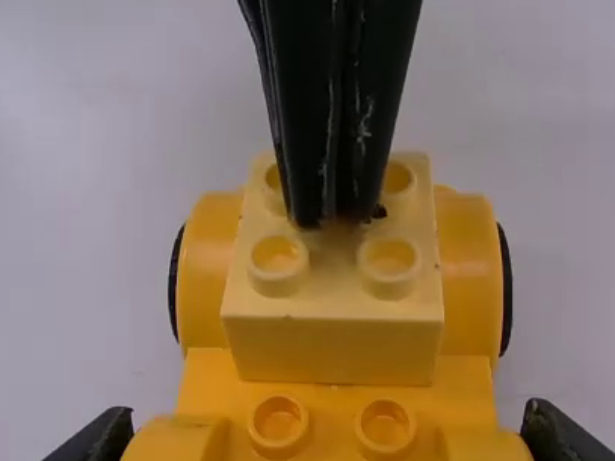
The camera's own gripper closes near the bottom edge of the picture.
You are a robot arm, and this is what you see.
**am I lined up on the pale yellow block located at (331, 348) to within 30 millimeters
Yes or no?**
yes

